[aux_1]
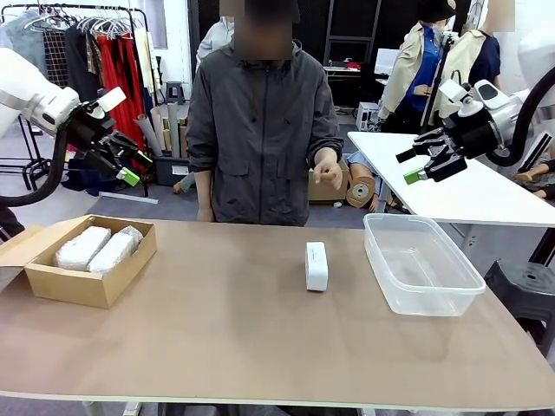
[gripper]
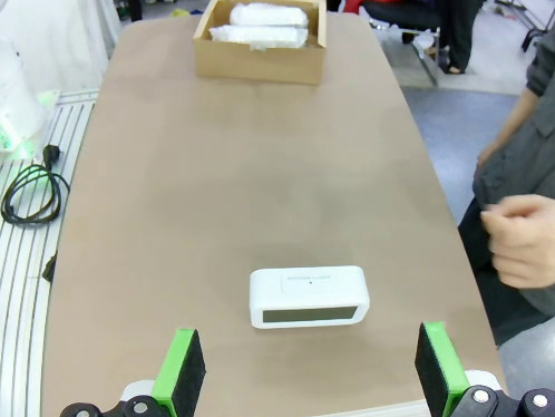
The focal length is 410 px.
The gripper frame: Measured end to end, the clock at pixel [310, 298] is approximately 13.1 centimeters.
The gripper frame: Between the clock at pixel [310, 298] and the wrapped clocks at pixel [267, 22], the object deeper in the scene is the wrapped clocks.
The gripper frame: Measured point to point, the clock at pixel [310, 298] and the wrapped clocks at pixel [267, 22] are 57.1 centimeters apart.
